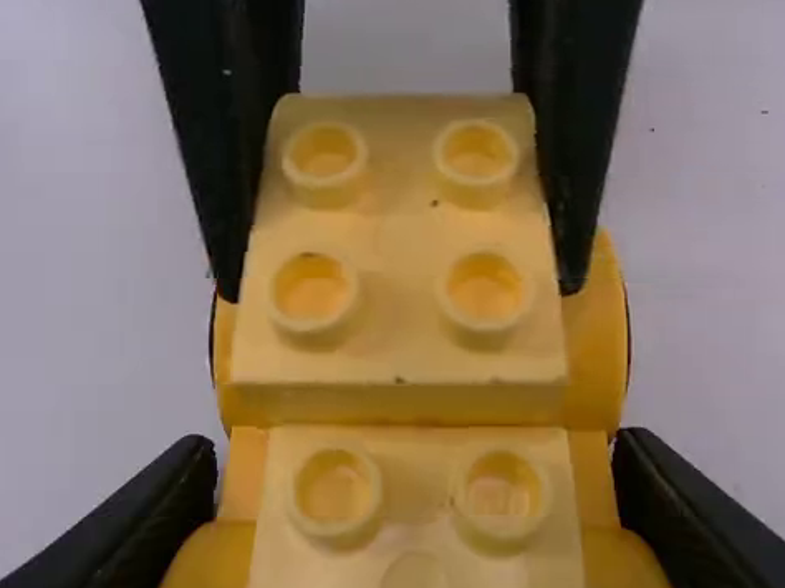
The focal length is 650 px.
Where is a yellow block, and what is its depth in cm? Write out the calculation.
Location: (399, 295)
Edges: (245, 261), (553, 259)
Span in the image = √((553 − 245)² + (261 − 259)²) = 308 px
Actual span ≈ 3.2 cm
Depth = focal length × actual span / span in the image = 650 × 3.2 / 308 = 6.8 cm
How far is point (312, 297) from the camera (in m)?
0.067
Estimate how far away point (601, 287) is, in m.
0.083
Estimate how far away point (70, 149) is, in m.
0.148
